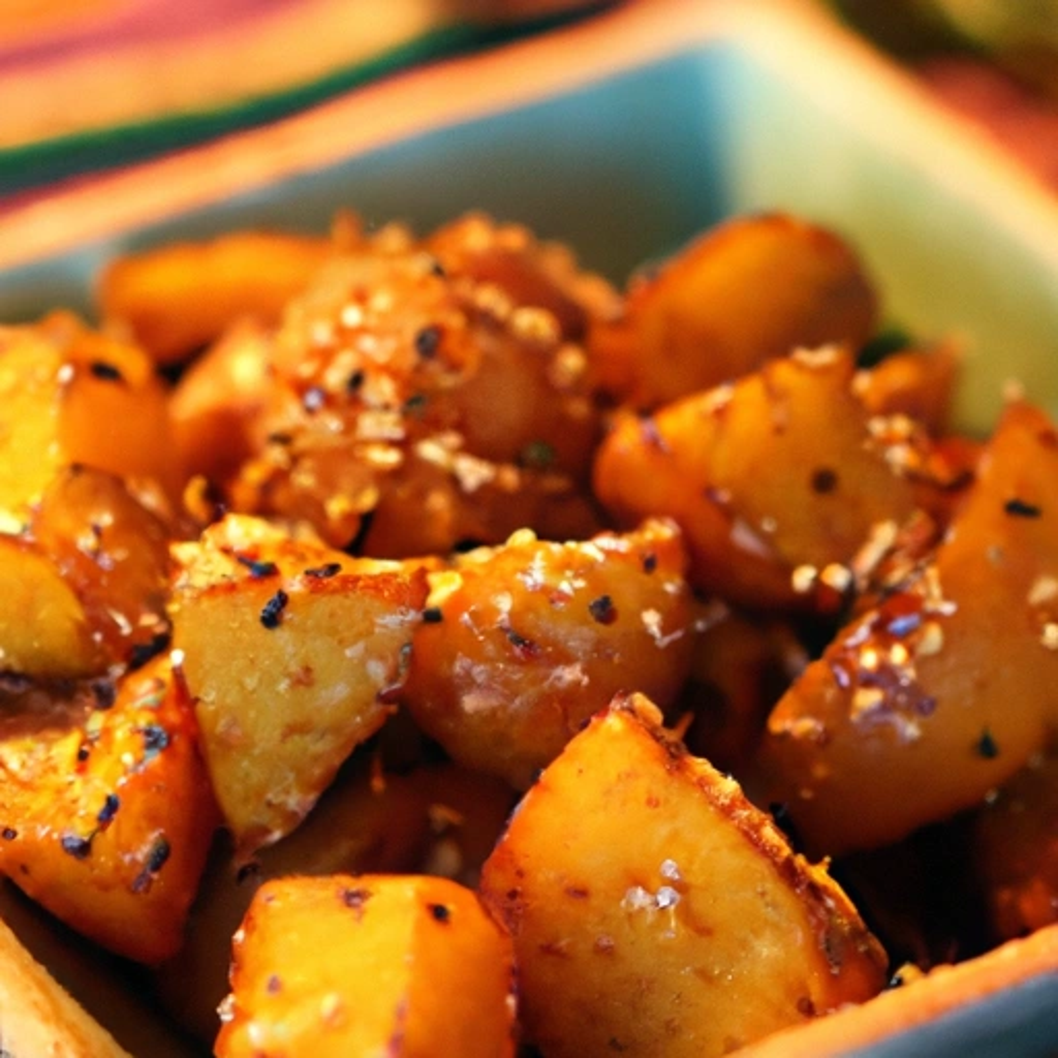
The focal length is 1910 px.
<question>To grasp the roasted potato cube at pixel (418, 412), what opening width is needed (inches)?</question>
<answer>About 1.4 inches.</answer>
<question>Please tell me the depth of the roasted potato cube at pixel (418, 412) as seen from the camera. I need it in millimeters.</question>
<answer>It's about 207 millimeters away.</answer>
